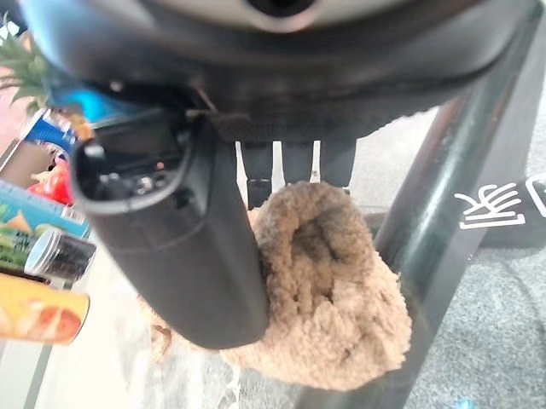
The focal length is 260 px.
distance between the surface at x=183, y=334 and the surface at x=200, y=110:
6.0 cm
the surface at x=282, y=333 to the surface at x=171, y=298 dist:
3.3 cm
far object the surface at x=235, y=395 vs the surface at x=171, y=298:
The surface at x=235, y=395
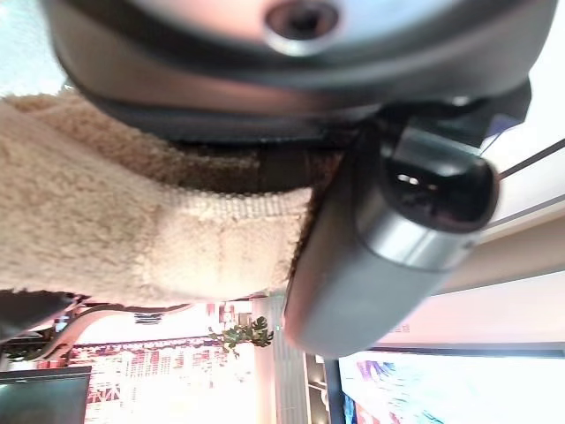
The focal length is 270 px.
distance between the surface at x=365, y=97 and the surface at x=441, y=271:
4.2 cm
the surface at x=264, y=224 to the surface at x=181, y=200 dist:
2.3 cm
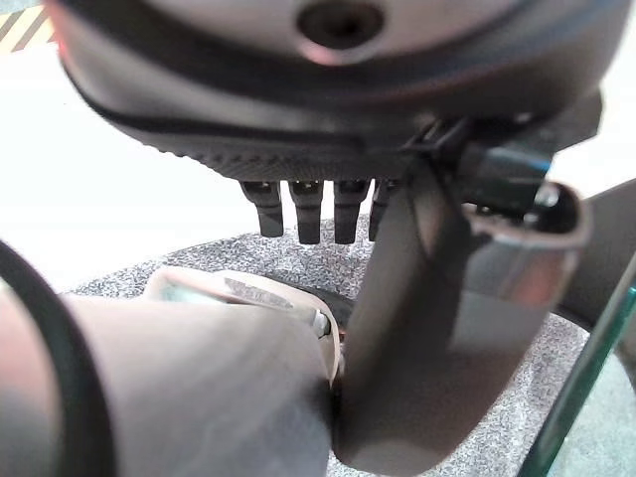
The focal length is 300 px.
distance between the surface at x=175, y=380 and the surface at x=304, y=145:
6.4 cm
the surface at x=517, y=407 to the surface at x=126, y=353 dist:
62.6 cm
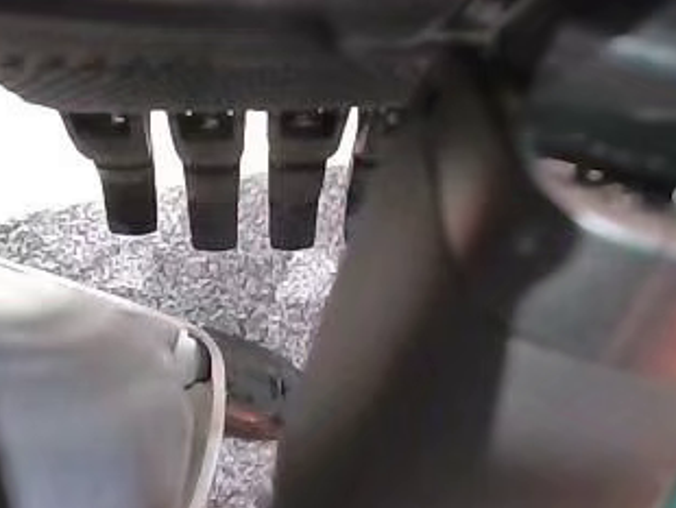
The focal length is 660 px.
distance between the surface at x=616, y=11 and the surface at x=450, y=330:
3.0 cm
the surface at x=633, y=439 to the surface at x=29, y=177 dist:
52.1 cm
